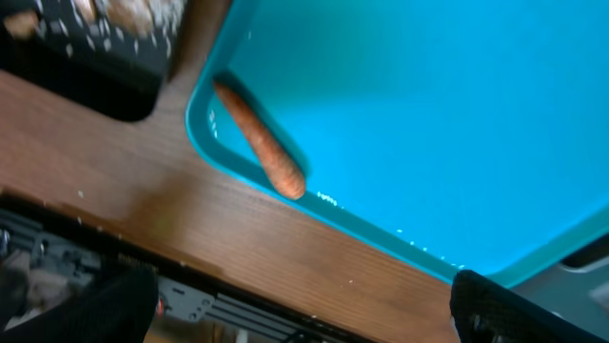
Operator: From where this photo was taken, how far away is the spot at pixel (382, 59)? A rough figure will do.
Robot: Depth: 0.24 m.
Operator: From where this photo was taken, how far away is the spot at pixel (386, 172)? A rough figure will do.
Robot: Depth: 0.30 m.
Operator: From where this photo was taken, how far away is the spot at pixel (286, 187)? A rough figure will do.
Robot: Depth: 0.27 m.
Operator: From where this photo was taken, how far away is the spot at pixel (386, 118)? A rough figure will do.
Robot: Depth: 0.26 m.
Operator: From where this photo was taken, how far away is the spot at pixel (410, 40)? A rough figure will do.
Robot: Depth: 0.23 m.
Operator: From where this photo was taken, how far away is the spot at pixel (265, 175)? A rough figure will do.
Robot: Depth: 0.29 m.
